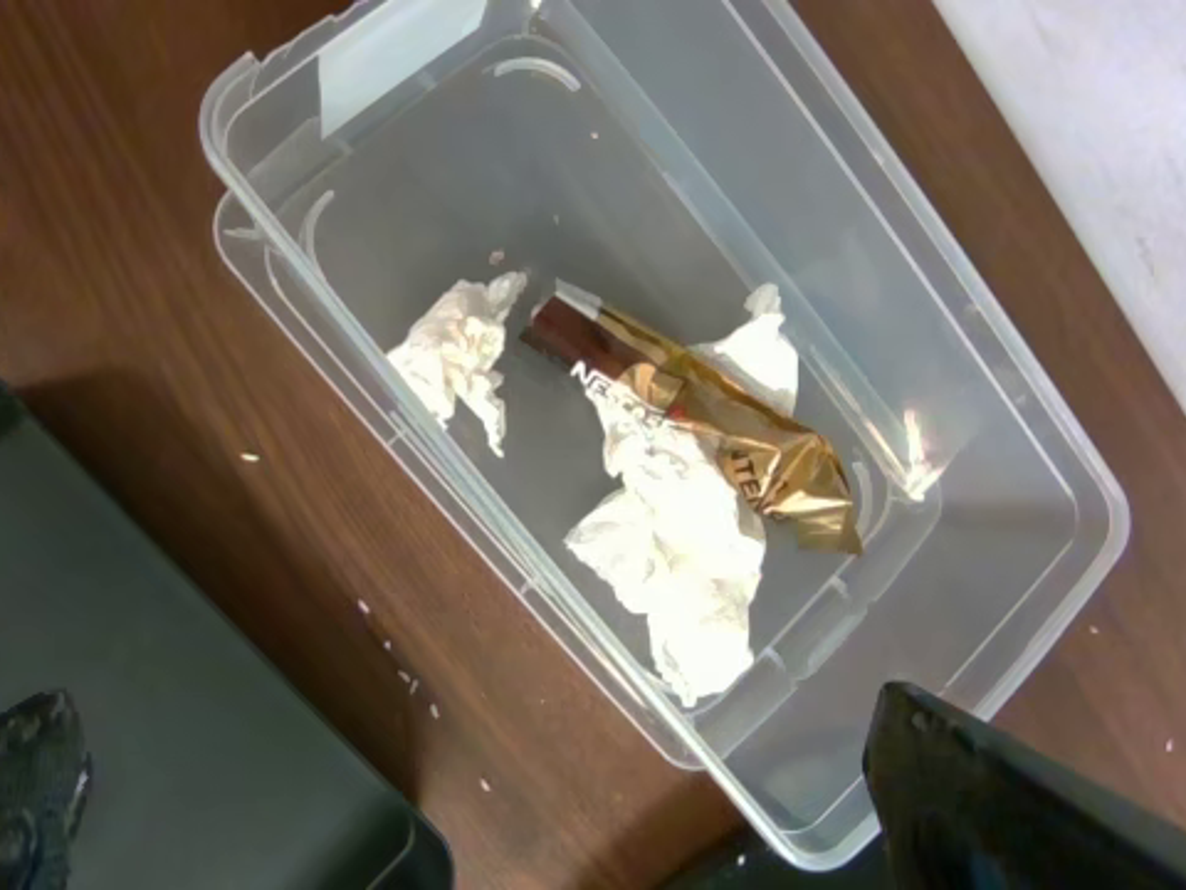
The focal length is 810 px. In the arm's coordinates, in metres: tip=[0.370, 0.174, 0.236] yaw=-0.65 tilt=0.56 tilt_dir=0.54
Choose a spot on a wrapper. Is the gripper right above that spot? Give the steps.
Wrapper: at (705, 431)
Going straight down, the gripper lands at: (349, 560)
Offset right in the picture ≈ 0.140 m
Offset up in the picture ≈ 0.054 m
Picture right, in the arm's axes = (cos(yaw), sin(yaw)) = (cos(-0.65), sin(-0.65)) = (0.796, -0.605)
Picture up, in the arm's axes = (-sin(yaw), cos(yaw)) = (0.605, 0.796)
Move = offset right × picture right + offset up × picture up = 0.140 × (0.796, -0.605) + 0.054 × (0.605, 0.796) = (0.144, -0.042) m
Target = tip + move = (0.370, 0.174) + (0.144, -0.042) = (0.514, 0.132) m
Length of the move = √(0.144² + (-0.042)²) = 0.150 m
Lined up (within 0.02 m)? 0.150 ≥ 0.02, so no
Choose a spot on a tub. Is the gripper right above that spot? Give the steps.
Tub: at (436, 102)
Going straight down, the gripper lands at: (349, 560)
Offset right in the picture ≈ 0.033 m
Offset up in the picture ≈ 0.197 m
Picture right, in the arm's axes = (cos(yaw), sin(yaw)) = (cos(-0.65), sin(-0.65)) = (0.796, -0.605)
Picture up, in the arm's axes = (-sin(yaw), cos(yaw)) = (0.605, 0.796)
Move = offset right × picture right + offset up × picture up = 0.033 × (0.796, -0.605) + 0.197 × (0.605, 0.796) = (0.145, 0.137) m
Target = tip + move = (0.370, 0.174) + (0.145, 0.137) = (0.515, 0.311) m
Length of the move = √(0.145² + 0.137²) = 0.199 m
Lined up (within 0.02 m)? 0.199 ≥ 0.02, so no
